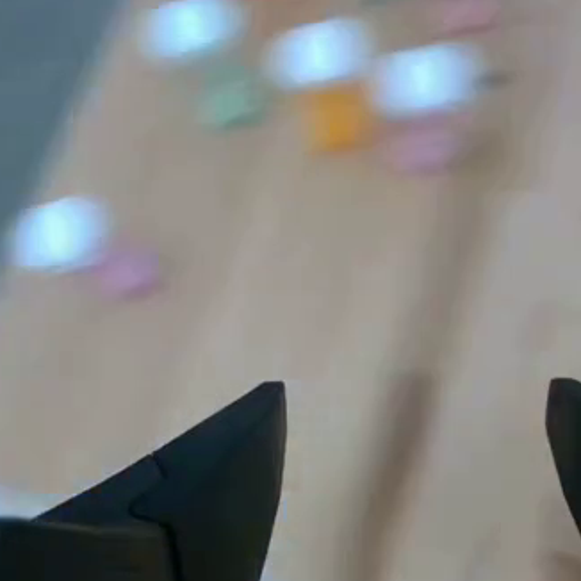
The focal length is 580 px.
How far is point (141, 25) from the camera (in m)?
0.30
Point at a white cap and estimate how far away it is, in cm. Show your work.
Pixel: (426, 77)
Endpoints: (422, 46), (432, 111)
Size in pixels = √((432 − 422)² + (111 − 46)²) = 66 px
Actual size ≈ 2.4 cm
Distance = focal length × actual size ÷ size in pixels = 580 × 2.4 ÷ 66 = 21.1 cm
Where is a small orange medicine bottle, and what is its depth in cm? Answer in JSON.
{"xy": [319, 54], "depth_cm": 22.0}
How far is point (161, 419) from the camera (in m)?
0.25
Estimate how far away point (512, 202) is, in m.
0.42
